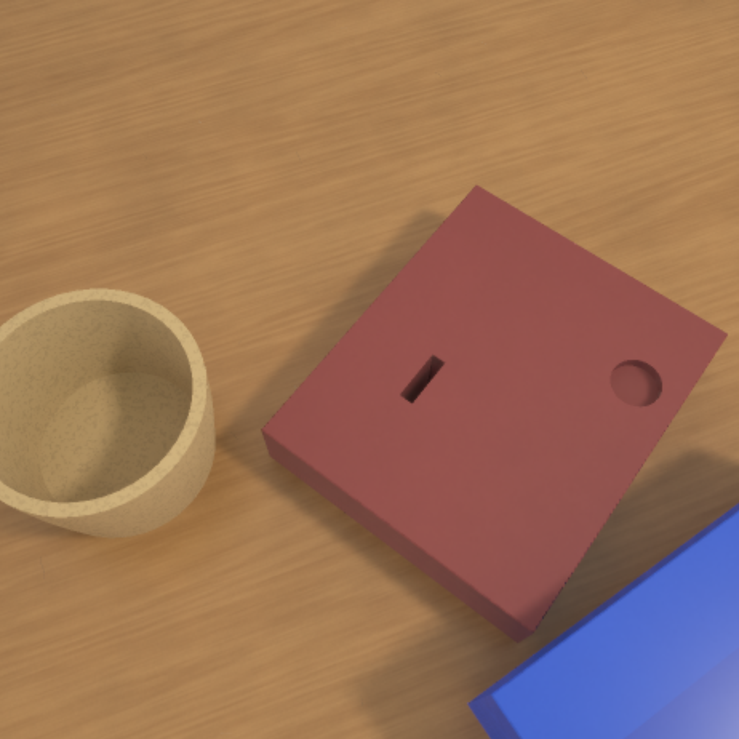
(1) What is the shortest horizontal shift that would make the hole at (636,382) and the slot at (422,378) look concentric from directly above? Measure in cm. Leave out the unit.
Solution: 8
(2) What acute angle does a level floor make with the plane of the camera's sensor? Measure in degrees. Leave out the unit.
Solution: 25
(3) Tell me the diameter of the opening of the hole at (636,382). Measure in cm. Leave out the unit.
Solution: 2
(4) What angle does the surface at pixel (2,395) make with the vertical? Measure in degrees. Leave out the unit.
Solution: 6
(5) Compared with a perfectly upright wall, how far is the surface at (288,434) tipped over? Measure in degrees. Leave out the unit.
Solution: 89
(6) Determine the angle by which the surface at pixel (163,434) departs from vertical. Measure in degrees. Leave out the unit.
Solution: 90
